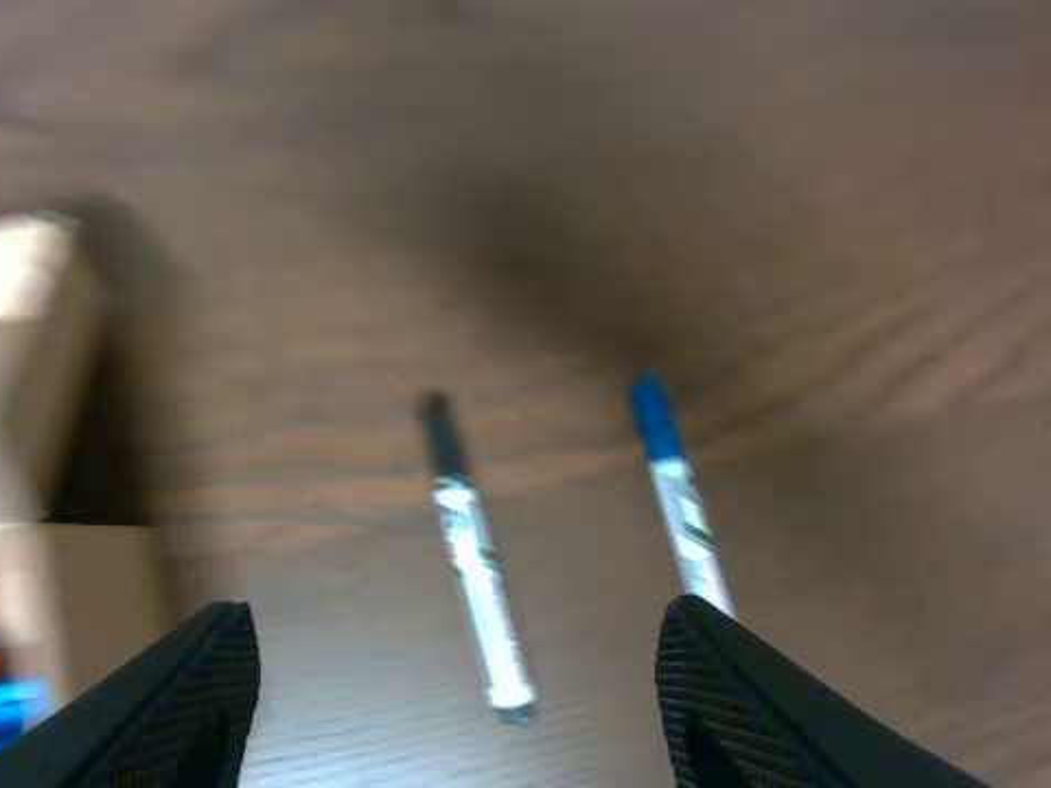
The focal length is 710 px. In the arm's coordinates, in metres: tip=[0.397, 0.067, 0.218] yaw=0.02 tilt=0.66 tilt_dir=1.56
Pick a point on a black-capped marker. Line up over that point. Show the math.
Black-capped marker: at (478, 568)
Spot straight below the gripper: (441, 588)
Error right in the picture ≈ 0.016 m
Error up in the picture ≈ 0.010 m
Picture right, in the arm's axes = (cos(yaw), sin(yaw)) = (cos(0.02), sin(0.02)) = (1.000, 0.020)
Picture up, in the arm's axes = (-sin(yaw), cos(yaw)) = (-0.020, 1.000)
Move = error right · picture right + error up · picture up = 0.016 · (1.000, 0.020) + 0.010 · (-0.020, 1.000) = (0.016, 0.010) m
Goal = tip + move = (0.397, 0.067) + (0.016, 0.010) = (0.413, 0.077) m
Length of the move = √(0.016² + 0.010²) = 0.019 m
Lined up before moving (within 0.02 m)? 0.019 < 0.02, so yes
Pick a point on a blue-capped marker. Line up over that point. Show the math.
Blue-capped marker: at (677, 502)
Spot straight below the gripper: (441, 588)
Error right in the picture ≈ 0.107 m
Error up in the picture ≈ 0.039 m
Picture right, in the arm's axes = (cos(yaw), sin(yaw)) = (cos(0.02), sin(0.02)) = (1.000, 0.020)
Picture up, in the arm's axes = (-sin(yaw), cos(yaw)) = (-0.020, 1.000)
Move = error right · picture right + error up · picture up = 0.107 · (1.000, 0.020) + 0.039 · (-0.020, 1.000) = (0.106, 0.041) m
Goal = tip + move = (0.397, 0.067) + (0.106, 0.041) = (0.503, 0.108) m
Length of the move = √(0.106² + 0.041²) = 0.114 m
Lined up before moving (within 0.02 m)? 0.114 ≥ 0.02, so no
